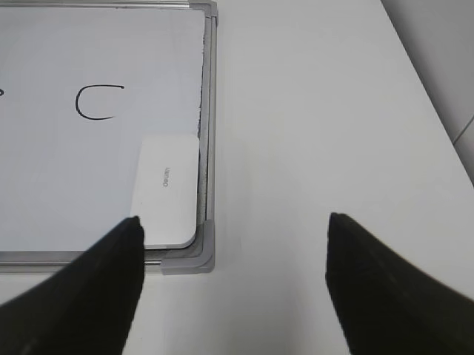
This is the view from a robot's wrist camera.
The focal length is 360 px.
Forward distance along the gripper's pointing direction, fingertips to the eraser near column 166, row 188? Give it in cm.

22.1 cm.

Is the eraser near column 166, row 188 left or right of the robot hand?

Left.

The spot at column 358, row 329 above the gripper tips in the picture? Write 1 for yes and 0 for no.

0.

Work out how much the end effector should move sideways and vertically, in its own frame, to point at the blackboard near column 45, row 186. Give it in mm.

193 mm to the left, then 105 mm down.

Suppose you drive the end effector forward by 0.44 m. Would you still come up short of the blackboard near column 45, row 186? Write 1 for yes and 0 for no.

0

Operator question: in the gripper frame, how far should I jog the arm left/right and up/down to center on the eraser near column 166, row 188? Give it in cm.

6.5 cm to the left, then 9.9 cm down.

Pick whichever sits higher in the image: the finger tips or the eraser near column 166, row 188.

The eraser near column 166, row 188.

